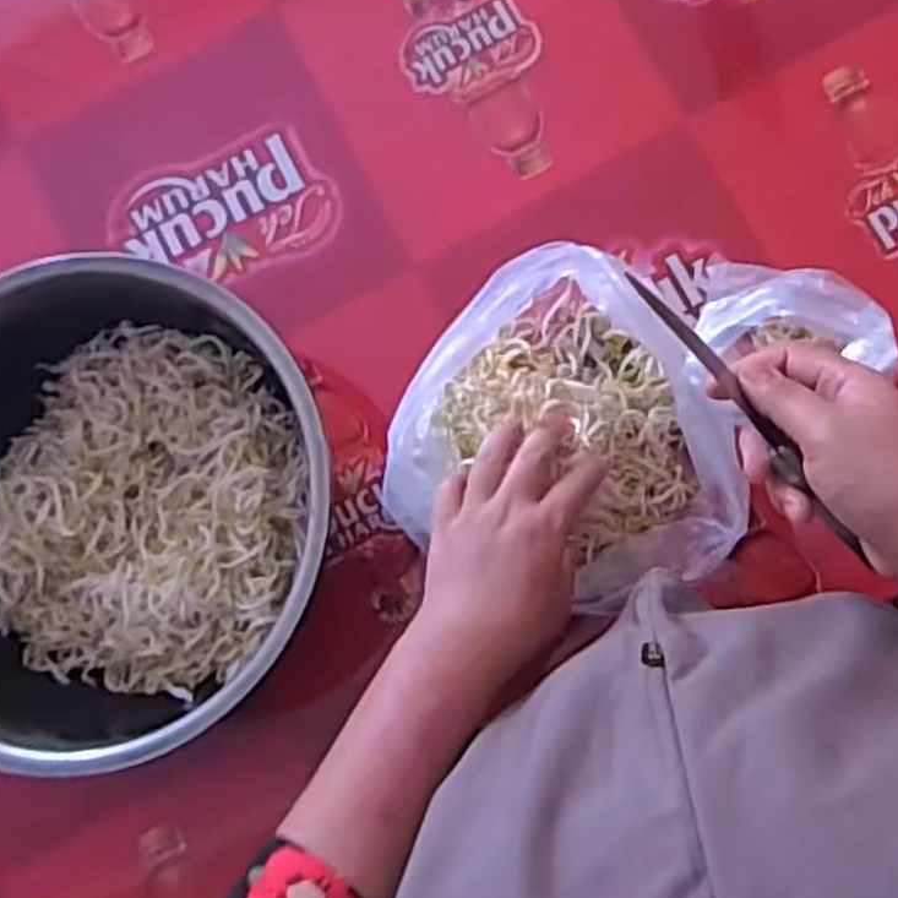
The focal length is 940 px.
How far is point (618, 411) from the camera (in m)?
0.548
